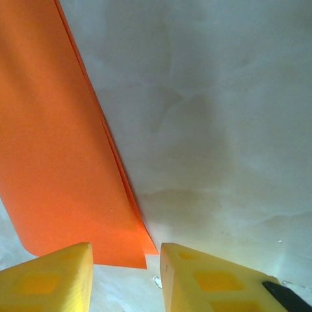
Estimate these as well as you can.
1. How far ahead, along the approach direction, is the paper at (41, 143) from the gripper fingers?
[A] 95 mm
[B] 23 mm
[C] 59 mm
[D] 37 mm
D
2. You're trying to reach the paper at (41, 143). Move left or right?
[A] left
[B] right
A
